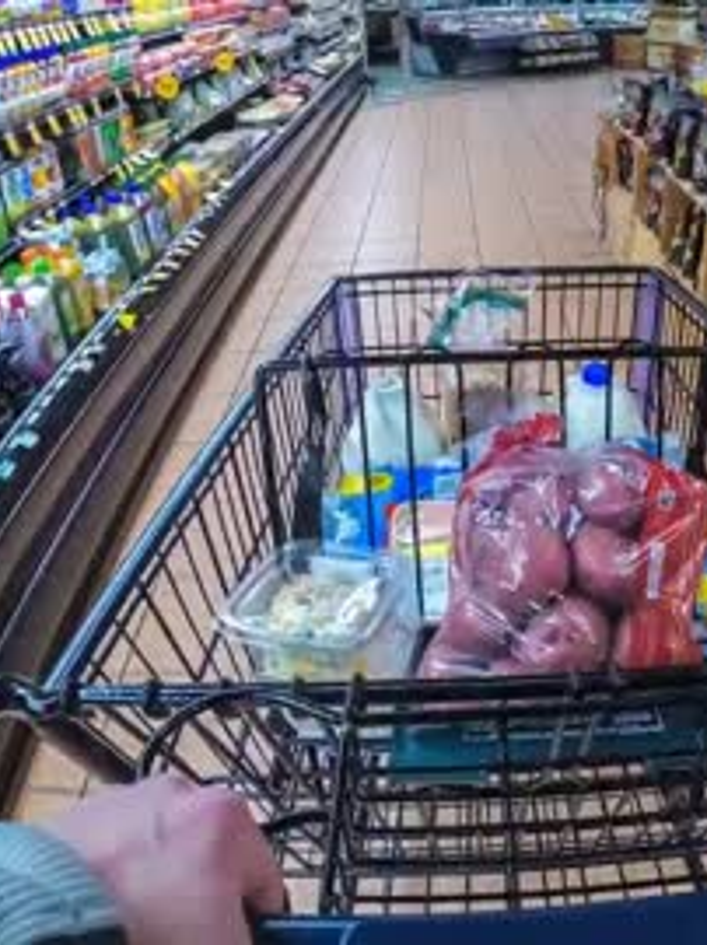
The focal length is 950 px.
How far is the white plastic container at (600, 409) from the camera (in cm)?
141.6
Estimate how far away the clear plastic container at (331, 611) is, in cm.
93.9
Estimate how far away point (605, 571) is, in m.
0.826
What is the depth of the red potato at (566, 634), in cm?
79.3
